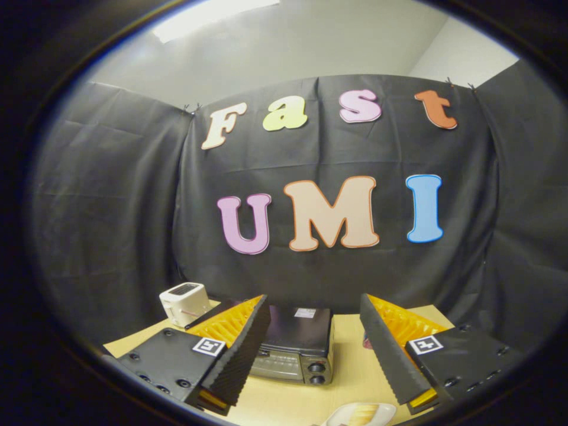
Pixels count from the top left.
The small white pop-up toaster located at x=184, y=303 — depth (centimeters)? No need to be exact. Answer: Approximately 60 cm.
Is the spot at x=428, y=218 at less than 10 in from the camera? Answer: No.
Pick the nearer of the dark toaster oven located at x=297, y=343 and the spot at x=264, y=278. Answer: The dark toaster oven located at x=297, y=343.
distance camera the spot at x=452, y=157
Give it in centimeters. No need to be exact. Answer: Approximately 54 cm.
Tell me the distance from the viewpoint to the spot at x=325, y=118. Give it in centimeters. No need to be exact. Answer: Approximately 75 cm.
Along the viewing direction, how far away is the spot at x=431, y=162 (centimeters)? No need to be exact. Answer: Approximately 58 cm.
